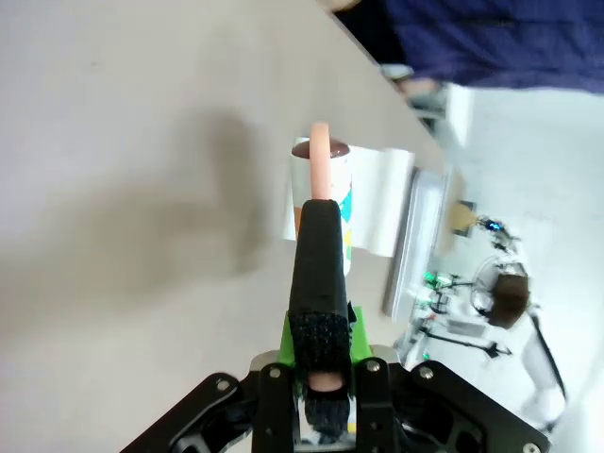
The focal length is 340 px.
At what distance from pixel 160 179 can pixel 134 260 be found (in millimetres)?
55

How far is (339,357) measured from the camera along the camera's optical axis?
0.109m

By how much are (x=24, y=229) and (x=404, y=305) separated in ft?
2.853

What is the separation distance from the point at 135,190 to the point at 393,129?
0.474 m

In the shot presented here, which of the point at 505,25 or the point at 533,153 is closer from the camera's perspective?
the point at 505,25

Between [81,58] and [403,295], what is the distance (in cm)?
87.6

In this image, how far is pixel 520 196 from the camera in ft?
11.456

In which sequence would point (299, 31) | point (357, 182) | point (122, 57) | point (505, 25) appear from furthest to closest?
point (505, 25), point (357, 182), point (299, 31), point (122, 57)

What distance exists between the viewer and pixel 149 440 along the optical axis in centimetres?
7.3

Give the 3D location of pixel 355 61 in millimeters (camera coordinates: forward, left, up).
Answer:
(385, -59, 230)

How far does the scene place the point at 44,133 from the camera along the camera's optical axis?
0.424 ft

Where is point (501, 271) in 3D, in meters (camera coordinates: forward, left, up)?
(0.847, -0.538, -0.075)

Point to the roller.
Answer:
(326, 184)

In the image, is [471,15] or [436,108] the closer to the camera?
[471,15]

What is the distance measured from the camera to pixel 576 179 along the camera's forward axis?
3066 millimetres

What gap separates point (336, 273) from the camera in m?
0.122

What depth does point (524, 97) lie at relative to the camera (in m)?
3.350

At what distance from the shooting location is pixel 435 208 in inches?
38.07
